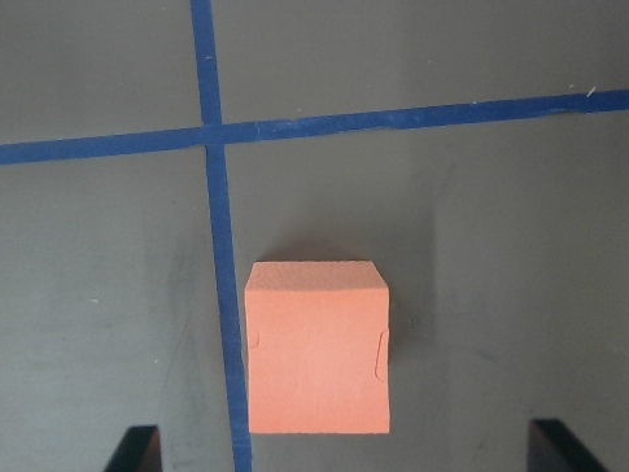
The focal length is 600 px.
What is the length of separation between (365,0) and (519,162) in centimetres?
10.9

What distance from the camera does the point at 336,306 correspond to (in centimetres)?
24.8

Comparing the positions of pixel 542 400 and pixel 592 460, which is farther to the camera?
pixel 542 400

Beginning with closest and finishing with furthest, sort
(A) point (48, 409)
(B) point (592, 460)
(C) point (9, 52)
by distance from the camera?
(B) point (592, 460)
(C) point (9, 52)
(A) point (48, 409)

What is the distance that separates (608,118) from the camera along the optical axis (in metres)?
0.296

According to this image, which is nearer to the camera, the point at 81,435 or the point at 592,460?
the point at 592,460

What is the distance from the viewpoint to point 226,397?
1.028 feet

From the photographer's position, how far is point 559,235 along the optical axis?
0.997 ft

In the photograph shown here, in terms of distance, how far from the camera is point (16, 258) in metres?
0.301

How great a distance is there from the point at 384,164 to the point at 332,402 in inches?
4.60

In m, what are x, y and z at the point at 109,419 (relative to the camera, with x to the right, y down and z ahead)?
(-0.107, 0.096, 0.313)

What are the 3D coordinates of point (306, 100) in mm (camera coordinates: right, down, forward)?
(-4, -66, 292)

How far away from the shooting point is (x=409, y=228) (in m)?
0.302

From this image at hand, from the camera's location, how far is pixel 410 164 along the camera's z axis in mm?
297

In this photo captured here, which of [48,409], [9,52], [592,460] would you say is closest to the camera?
[592,460]

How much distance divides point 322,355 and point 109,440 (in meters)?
0.140

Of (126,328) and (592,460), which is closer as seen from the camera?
(592,460)

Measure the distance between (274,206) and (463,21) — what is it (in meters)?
0.127

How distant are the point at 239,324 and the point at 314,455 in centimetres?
8.0

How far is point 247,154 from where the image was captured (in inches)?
11.63

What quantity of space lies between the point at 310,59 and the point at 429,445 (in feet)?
0.677

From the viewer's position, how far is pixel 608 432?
1.046 ft

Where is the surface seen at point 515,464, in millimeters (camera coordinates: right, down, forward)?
(105, 119, 321)
